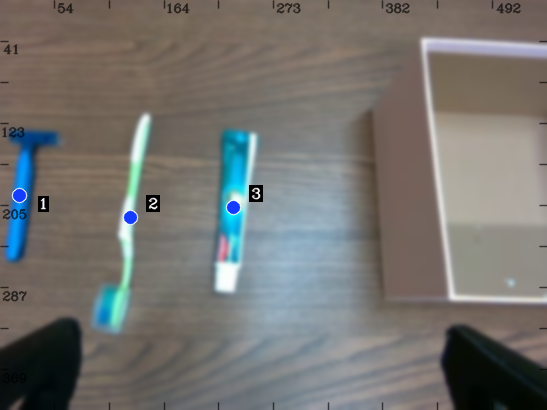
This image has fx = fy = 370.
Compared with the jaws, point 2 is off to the left.
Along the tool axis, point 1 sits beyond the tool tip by 0.21 m.
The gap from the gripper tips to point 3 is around 0.22 m.
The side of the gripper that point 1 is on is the left.
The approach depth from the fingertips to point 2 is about 0.21 m.
